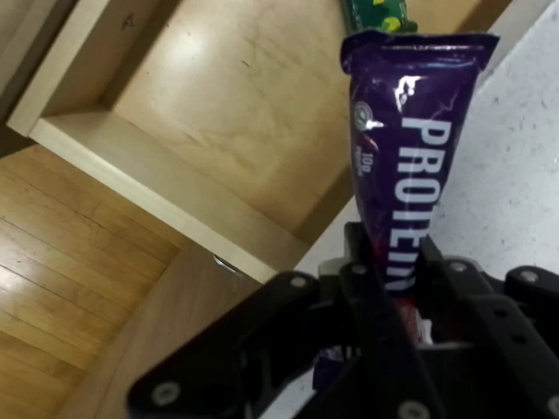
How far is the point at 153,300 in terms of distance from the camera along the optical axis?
2.956 feet

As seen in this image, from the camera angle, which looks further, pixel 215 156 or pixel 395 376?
pixel 215 156

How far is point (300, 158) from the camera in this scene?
0.34 meters

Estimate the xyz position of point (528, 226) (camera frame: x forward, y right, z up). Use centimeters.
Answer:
(19.8, 12.0, -0.8)

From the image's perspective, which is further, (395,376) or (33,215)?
(33,215)

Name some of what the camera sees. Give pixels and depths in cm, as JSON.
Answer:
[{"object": "purple bar", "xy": [411, 145], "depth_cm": 11.7}]

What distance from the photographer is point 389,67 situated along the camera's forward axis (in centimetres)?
11.0

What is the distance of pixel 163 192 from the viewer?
10.28 inches

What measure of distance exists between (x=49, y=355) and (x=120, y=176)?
118.9 centimetres

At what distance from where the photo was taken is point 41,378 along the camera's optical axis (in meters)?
1.24

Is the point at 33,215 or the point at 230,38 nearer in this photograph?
the point at 230,38

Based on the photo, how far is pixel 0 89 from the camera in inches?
8.36

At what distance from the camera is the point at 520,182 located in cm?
19.0

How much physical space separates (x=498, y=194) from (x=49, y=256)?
45.68 inches

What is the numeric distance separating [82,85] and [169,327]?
41.3 cm

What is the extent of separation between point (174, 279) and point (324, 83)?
1.961 feet

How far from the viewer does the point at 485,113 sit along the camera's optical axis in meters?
0.18

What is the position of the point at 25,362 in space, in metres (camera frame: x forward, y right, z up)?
(1.223, -0.694, -0.421)
